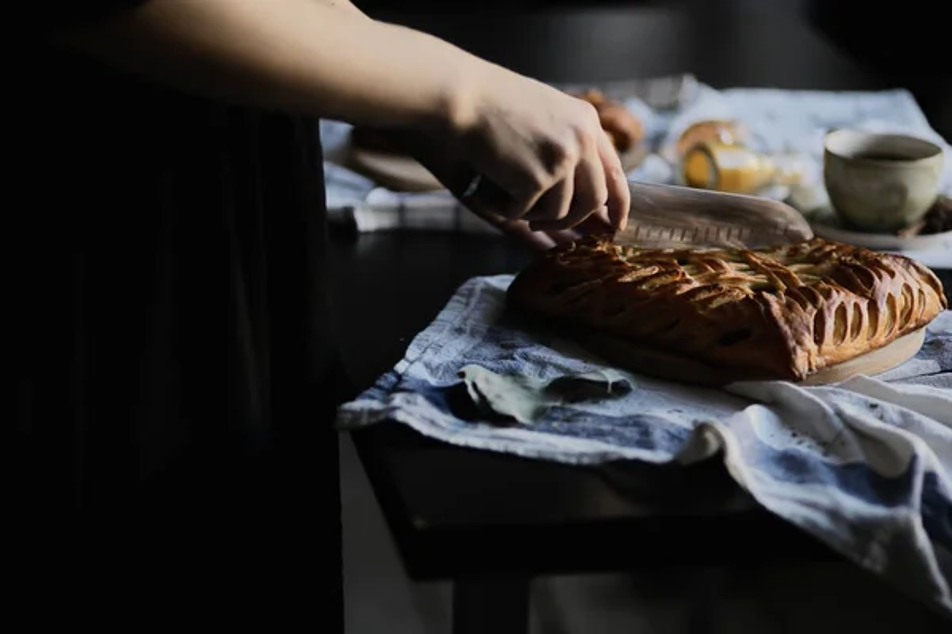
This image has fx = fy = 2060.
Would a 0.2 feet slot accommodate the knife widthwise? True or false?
True.
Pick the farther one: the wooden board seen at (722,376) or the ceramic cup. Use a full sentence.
Depth comparison of the wooden board seen at (722,376) and the ceramic cup: the farther is the ceramic cup.
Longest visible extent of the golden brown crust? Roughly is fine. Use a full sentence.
From one end to the other, the golden brown crust is roughly 1 foot.
